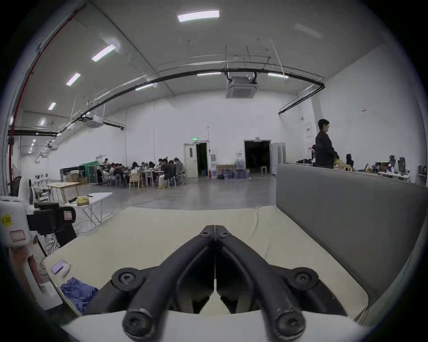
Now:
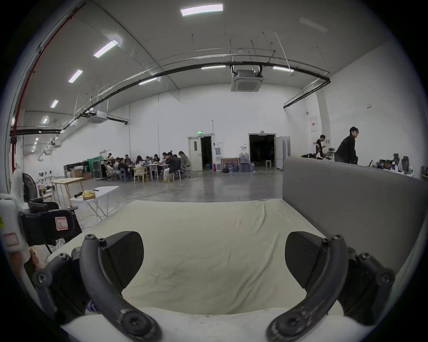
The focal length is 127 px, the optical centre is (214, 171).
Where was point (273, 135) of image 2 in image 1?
[268, 142]
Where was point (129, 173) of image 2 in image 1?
[125, 179]
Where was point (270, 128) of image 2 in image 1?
[264, 135]
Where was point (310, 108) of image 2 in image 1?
[305, 114]
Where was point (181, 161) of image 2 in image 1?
[176, 168]
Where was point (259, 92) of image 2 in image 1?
[253, 99]
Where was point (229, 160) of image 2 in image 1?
[225, 167]
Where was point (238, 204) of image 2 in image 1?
[231, 212]
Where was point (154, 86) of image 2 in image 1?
[151, 92]
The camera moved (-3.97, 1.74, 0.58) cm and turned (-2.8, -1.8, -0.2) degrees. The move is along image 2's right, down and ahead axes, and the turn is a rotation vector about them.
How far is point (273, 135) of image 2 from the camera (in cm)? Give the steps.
In image 1: (268, 142)
Lens distortion: too large to triangulate
Depth by eye ≈ 676.8 cm
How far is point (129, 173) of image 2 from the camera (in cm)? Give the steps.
In image 1: (125, 179)
Lens distortion: too large to triangulate
Depth by eye ≈ 521.1 cm
